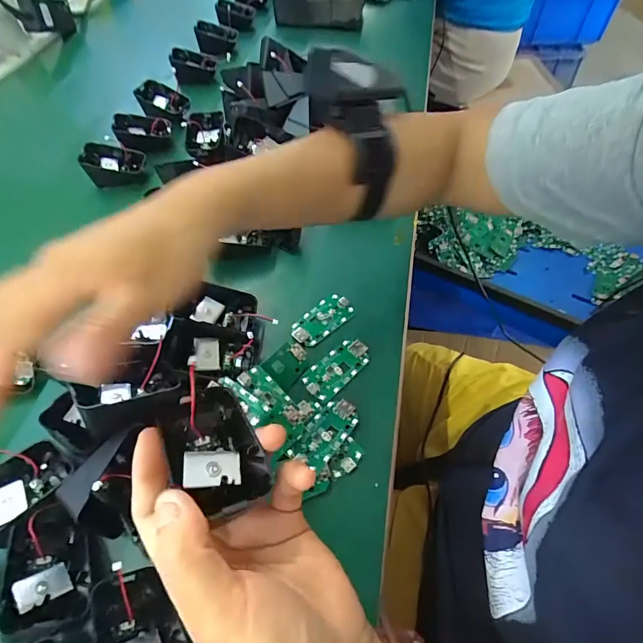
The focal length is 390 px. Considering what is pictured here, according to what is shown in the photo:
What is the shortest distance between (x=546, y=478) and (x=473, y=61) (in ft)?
3.66

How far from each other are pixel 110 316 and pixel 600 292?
0.77m

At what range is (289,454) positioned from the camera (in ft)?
0.97

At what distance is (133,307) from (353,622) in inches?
6.85

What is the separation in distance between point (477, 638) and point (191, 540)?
1.070ft

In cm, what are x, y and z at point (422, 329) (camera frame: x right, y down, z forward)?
(21.2, 1.7, 82.7)

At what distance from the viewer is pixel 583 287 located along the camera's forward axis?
2.252ft

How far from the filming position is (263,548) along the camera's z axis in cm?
19.8

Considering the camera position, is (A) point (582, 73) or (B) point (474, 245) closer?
(B) point (474, 245)

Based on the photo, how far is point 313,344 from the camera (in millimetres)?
356

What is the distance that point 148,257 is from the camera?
187 millimetres

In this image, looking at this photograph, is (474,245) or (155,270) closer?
(155,270)

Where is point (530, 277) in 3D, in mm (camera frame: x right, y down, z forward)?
(380, -81, 716)

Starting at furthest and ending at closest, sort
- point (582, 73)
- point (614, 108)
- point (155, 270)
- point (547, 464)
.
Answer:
point (582, 73), point (547, 464), point (614, 108), point (155, 270)

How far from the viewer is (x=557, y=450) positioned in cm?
25.8

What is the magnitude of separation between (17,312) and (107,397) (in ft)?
0.40

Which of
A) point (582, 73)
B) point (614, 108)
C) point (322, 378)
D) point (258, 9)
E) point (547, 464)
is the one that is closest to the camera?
point (614, 108)

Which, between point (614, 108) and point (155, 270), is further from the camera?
point (614, 108)

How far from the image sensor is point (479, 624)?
0.35 metres

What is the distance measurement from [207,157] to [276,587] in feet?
1.50

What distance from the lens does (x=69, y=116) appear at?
77.9cm

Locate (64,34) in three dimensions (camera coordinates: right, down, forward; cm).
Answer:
(-49.6, -55.4, 76.0)

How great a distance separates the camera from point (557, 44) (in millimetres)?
1486
